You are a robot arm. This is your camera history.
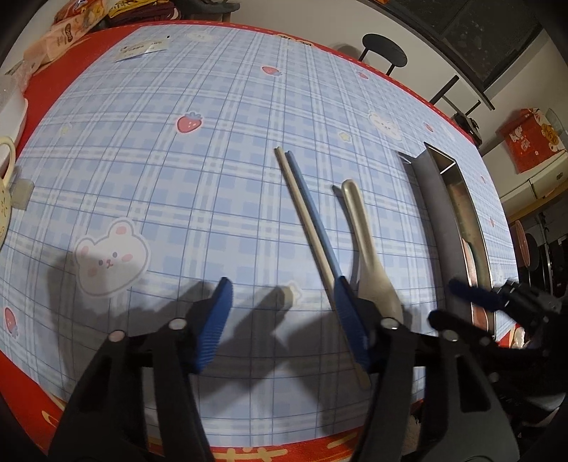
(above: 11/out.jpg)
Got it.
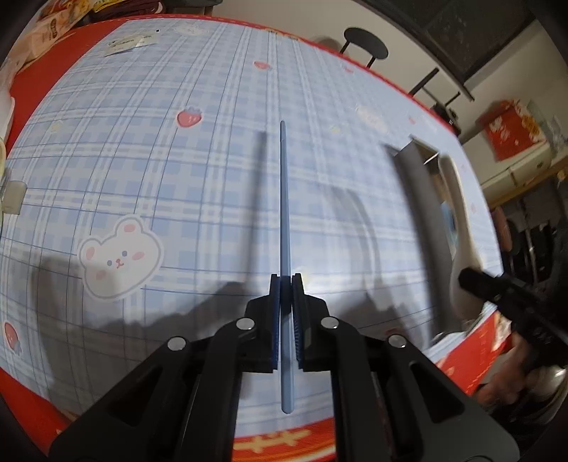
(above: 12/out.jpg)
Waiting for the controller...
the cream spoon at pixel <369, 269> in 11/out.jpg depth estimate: 16.6 cm
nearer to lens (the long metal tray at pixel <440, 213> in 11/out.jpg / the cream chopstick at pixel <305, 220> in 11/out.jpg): The cream chopstick
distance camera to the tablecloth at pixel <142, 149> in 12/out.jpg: 14.7 cm
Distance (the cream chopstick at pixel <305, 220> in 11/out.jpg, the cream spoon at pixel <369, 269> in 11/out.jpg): 6.6 cm
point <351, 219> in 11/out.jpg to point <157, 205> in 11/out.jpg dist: 16.3 cm
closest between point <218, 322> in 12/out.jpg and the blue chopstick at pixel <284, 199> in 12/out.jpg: Point <218, 322> in 12/out.jpg
